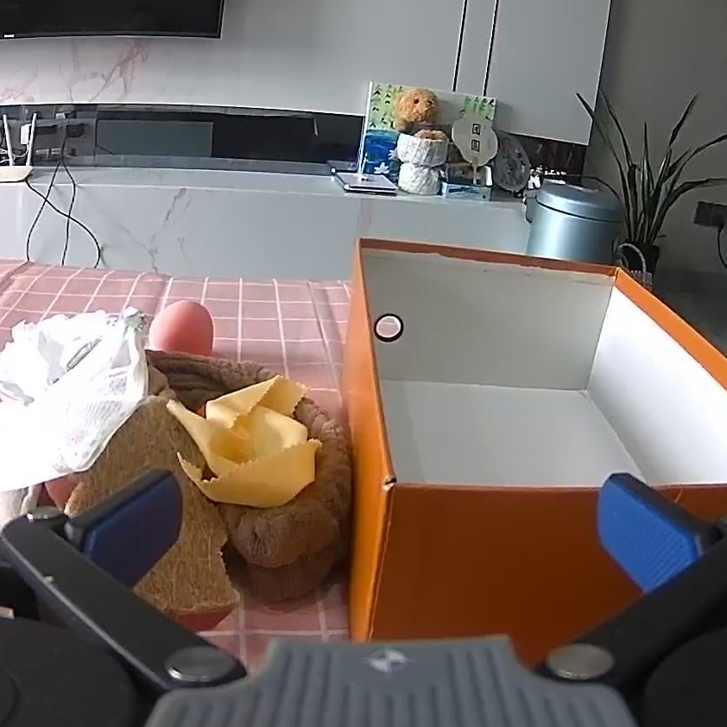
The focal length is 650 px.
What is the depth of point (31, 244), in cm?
152.8
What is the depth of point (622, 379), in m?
0.473
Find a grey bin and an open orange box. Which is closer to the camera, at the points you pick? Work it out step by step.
Grey bin: at (572, 217), depth ≈ 157.8 cm
Open orange box: at (576, 432), depth ≈ 47.7 cm
Depths: 47.7 < 157.8
Answer: open orange box
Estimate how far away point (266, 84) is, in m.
1.742
